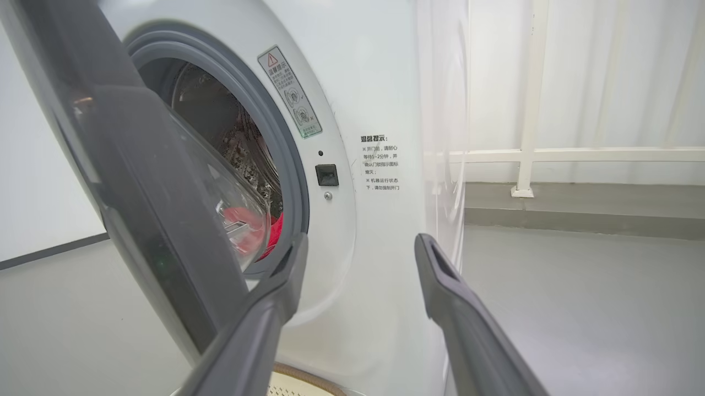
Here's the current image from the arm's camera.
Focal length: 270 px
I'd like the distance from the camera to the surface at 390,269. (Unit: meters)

From the viewpoint of this photo, the surface at 390,269 is 0.253 m away.

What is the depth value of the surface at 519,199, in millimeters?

The distance between the lens and the surface at 519,199 is 916 mm.

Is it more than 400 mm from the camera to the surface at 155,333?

Yes

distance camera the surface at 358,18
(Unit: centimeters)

The estimated depth of the surface at 358,18 from the camera is 17.4 cm.

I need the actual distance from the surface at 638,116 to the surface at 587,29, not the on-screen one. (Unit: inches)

The surface at 587,29 lies at a distance from the surface at 638,116 of about 12.1 in.

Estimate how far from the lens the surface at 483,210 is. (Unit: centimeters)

Looking through the camera, the surface at 483,210 is about 91.7 cm away.

